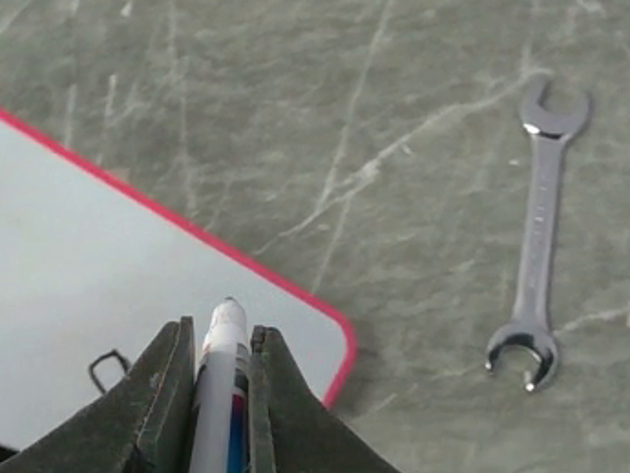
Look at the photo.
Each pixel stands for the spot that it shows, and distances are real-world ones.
point (265, 419)–point (92, 79) distance: 65.2 centimeters
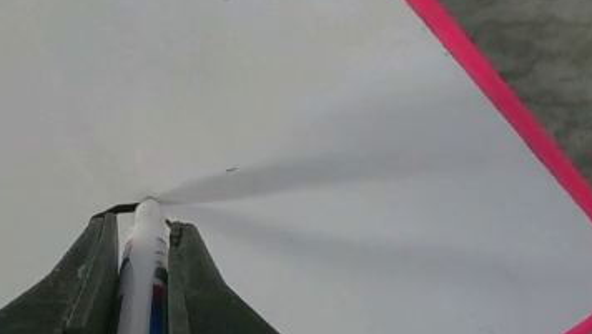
point (301, 162)–point (587, 261) distance: 9.7 centimeters
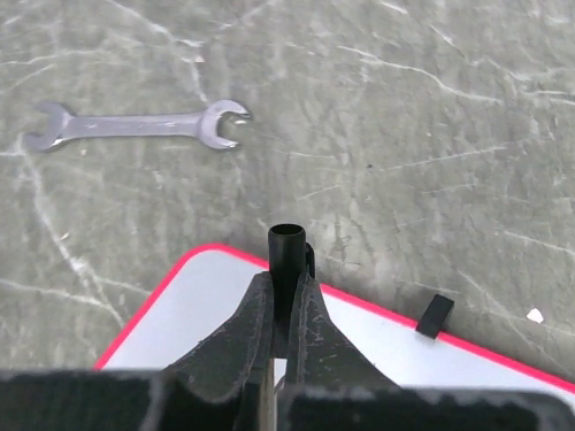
point (270, 68)–point (422, 10) distance: 12.7 centimeters
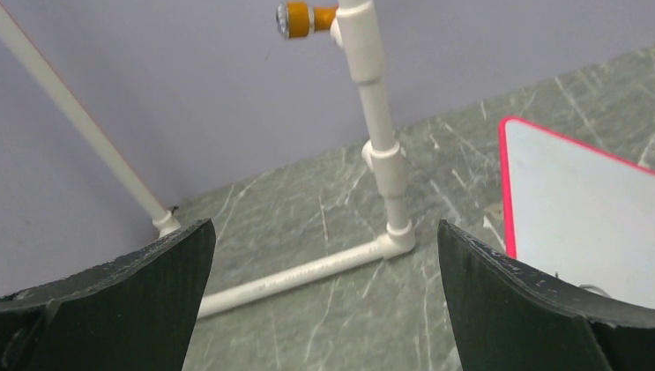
point (338, 92)–point (383, 118) distance: 31.9 centimeters
